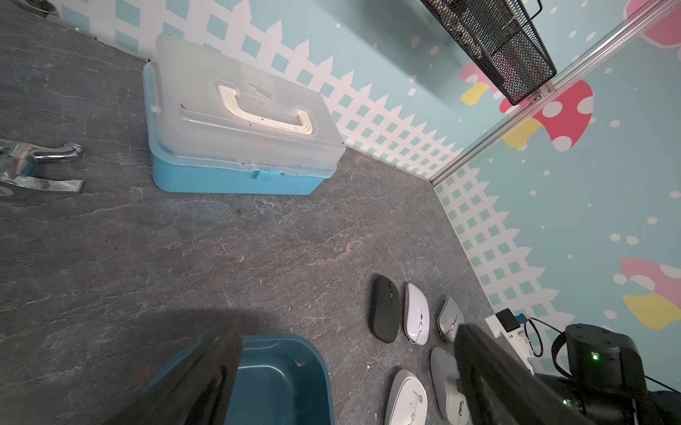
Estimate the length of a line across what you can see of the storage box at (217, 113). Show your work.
Physical size ≈ 25.1 cm
Opposite edges: (146, 112), (330, 116)
Apparent size = √((330 − 146)² + (116 − 112)²) = 184 px
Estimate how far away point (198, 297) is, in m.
0.277
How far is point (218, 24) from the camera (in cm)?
42.4
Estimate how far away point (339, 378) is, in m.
0.327
